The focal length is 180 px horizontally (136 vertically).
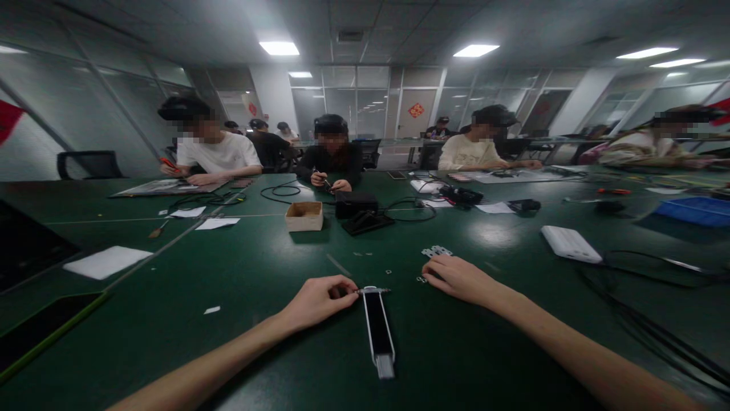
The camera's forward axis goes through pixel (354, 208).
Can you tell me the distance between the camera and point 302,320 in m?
0.251

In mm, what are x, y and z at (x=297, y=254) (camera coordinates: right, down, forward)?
(-139, 151, 444)

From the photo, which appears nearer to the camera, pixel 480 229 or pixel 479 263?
pixel 479 263

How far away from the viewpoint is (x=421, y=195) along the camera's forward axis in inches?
30.91

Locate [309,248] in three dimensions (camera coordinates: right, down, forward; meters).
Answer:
(-0.115, 0.138, 0.467)

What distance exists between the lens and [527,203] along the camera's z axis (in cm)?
64.3

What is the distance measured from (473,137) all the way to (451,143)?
0.131m

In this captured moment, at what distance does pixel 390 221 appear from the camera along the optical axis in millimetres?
562

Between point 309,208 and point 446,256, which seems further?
point 309,208

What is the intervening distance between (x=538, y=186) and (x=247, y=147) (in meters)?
1.646

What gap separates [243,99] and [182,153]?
578.6cm

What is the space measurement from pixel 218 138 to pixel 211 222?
83.7 cm

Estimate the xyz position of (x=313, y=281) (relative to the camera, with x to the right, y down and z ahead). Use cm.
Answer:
(-6.6, 16.0, 29.7)

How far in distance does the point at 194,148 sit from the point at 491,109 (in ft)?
6.196

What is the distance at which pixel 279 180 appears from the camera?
993 mm

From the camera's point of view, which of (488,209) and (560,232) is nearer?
(560,232)

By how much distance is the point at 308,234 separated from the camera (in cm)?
53.3

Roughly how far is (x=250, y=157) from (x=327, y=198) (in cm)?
73.0

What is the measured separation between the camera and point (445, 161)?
1.307 m

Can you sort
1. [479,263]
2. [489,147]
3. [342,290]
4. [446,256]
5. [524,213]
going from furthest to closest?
[489,147] > [524,213] > [479,263] > [446,256] > [342,290]

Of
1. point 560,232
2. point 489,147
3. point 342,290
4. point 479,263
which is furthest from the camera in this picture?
point 489,147

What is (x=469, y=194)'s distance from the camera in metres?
0.741

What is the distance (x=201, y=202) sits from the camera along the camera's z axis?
715 mm
